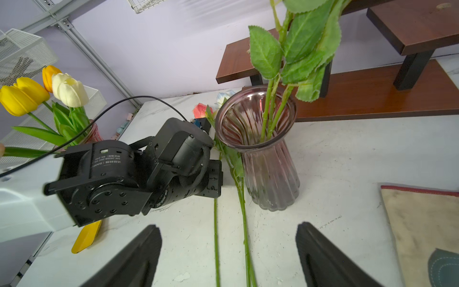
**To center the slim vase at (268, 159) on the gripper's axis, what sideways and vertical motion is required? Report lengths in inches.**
2.0 to the right / 1.0 down

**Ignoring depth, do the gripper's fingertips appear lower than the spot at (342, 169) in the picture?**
yes

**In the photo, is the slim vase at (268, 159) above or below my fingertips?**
above

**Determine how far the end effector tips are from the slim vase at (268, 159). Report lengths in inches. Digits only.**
5.0

